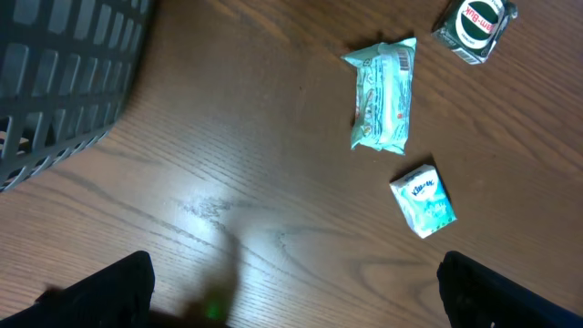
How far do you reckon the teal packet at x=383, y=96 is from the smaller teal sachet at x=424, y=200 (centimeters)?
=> 13.1 centimeters
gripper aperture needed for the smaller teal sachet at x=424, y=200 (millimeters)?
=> Maybe 54 millimeters.
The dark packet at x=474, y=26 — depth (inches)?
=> Estimated at 12.1 inches.
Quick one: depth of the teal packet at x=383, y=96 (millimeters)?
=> Roughly 307 millimeters.
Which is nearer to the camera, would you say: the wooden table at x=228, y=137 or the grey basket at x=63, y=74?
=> The grey basket, by the look of it.
